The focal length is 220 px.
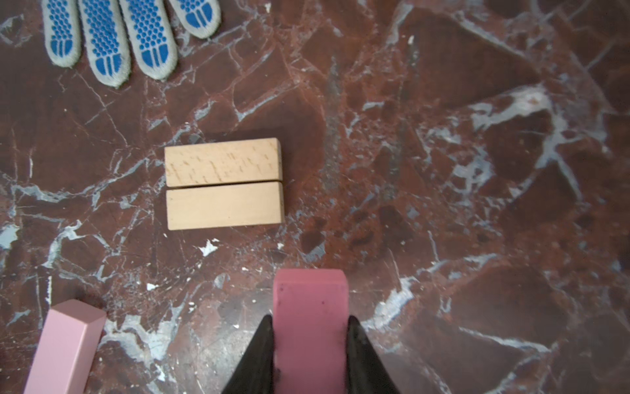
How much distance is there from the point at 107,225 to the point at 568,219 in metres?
0.318

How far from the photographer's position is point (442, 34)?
15.1 centimetres

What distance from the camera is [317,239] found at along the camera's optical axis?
0.154m

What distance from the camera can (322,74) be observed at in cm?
15.5

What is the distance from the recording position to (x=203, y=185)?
0.488 feet

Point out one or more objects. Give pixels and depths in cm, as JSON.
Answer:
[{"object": "blue-dotted glove", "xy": [113, 37], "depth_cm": 15.9}]

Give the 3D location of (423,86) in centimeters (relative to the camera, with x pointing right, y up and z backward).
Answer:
(7.9, 7.1, -15.1)

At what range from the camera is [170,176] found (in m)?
0.146

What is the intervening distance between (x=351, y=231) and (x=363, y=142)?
2.26 inches

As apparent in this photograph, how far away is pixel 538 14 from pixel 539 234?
0.446 ft

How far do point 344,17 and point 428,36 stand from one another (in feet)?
0.192

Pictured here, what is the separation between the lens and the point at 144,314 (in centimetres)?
16.1

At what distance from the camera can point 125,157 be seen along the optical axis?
163mm

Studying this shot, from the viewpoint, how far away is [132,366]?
0.530 feet

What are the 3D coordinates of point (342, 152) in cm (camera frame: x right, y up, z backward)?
(2.4, 3.0, -15.4)
